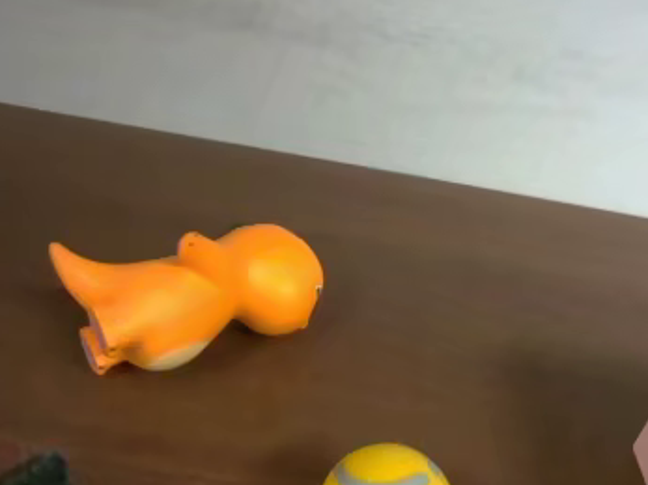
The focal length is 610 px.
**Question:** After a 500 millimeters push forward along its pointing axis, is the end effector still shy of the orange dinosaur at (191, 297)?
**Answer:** no

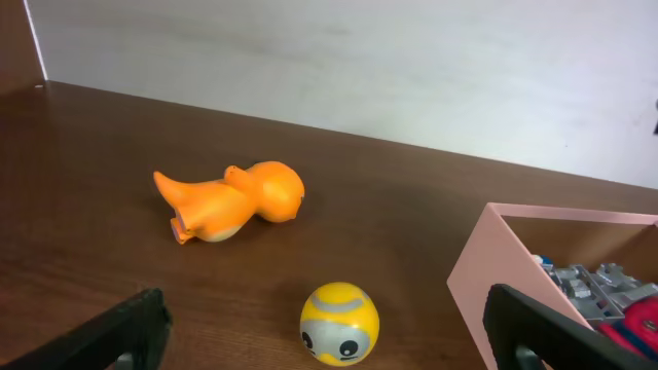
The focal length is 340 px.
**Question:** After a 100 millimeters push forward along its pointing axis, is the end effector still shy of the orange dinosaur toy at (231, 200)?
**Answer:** yes

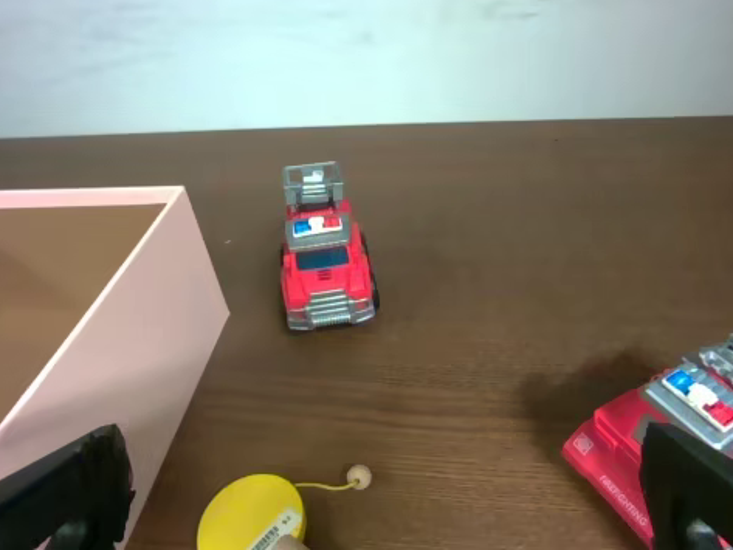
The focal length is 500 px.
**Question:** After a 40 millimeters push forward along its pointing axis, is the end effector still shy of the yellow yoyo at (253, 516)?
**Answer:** yes

